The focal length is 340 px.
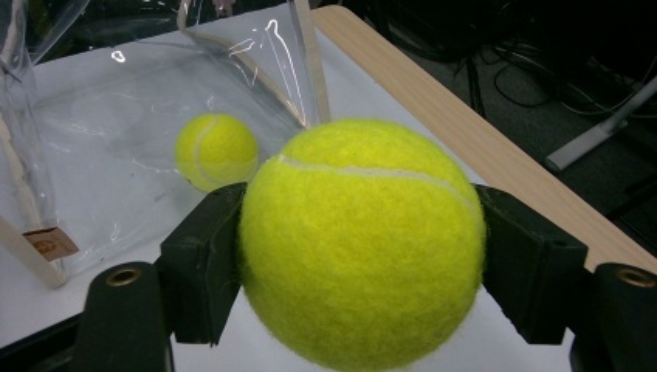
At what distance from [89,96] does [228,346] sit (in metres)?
0.296

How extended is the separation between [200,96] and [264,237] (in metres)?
0.332

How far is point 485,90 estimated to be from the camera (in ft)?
4.791

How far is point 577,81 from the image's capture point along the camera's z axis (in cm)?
153.3

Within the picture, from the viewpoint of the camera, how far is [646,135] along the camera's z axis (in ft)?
4.503

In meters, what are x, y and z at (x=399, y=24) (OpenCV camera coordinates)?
(0.343, -0.777, 1.616)

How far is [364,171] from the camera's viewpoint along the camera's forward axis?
7.4 cm

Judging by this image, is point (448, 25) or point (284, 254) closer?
point (284, 254)

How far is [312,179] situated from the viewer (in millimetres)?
75

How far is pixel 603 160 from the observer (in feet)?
4.179

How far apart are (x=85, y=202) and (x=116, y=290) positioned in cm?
27.6

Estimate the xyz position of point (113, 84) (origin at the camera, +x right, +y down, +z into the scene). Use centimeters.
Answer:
(-23.2, -10.9, 36.2)

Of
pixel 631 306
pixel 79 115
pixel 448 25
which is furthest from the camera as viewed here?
pixel 448 25

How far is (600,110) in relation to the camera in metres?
1.408

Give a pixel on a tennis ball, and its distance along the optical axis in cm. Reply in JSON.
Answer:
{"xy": [360, 239], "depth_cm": 6.9}

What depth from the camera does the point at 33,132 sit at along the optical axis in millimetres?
315

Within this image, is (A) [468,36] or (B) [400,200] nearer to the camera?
(B) [400,200]

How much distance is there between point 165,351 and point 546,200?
399 millimetres
